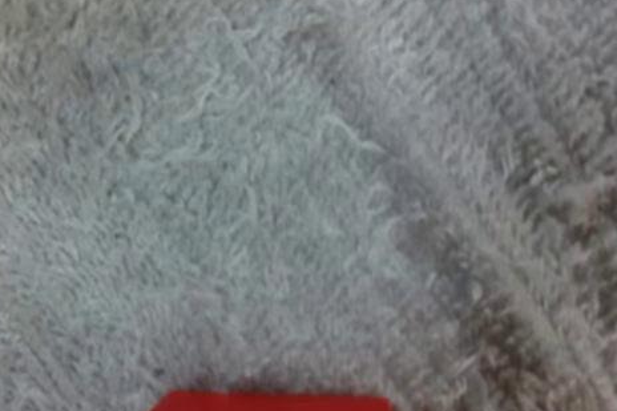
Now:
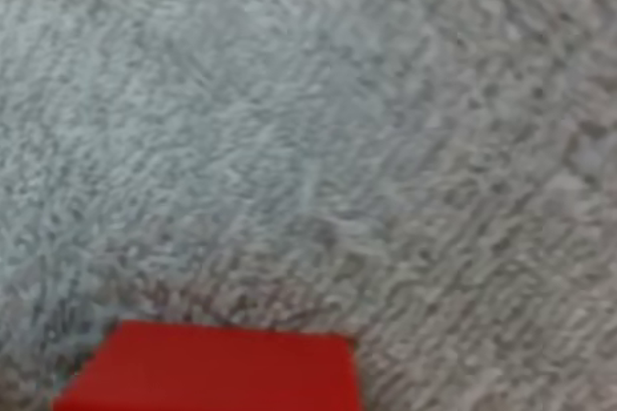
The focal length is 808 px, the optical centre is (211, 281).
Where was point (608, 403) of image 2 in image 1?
out of view
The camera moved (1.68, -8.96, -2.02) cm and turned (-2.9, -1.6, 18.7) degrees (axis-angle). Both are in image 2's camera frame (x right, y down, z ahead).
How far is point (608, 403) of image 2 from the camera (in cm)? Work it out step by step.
Match in image 1: out of view, so can't triangulate
Depth ~ 13.4 cm
